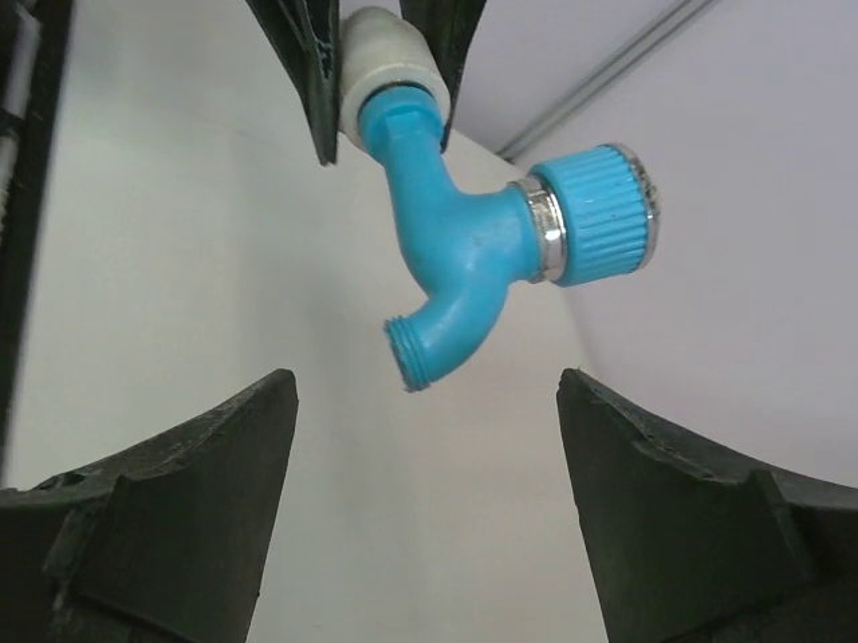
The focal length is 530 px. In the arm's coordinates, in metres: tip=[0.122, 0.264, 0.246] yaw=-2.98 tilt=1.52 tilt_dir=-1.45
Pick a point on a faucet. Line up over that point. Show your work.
Faucet: at (577, 221)
Spot straight below the gripper: (426, 380)
Offset right in the picture ≈ 0.007 m
Offset up in the picture ≈ 0.027 m
Picture right, in the arm's axes = (cos(yaw), sin(yaw)) = (cos(-2.98), sin(-2.98)) = (-0.987, -0.161)
Picture up, in the arm's axes = (-sin(yaw), cos(yaw)) = (0.161, -0.987)
Move = offset right * picture right + offset up * picture up = 0.007 * (-0.987, -0.161) + 0.027 * (0.161, -0.987) = (-0.003, -0.028) m
New position = tip + move = (0.122, 0.264) + (-0.003, -0.028) = (0.119, 0.236) m
Length of the move = sqrt((-0.003)^2 + (-0.028)^2) = 0.028 m
Lined up to begin with (within 0.02 m)? 0.028 >= 0.02, so no
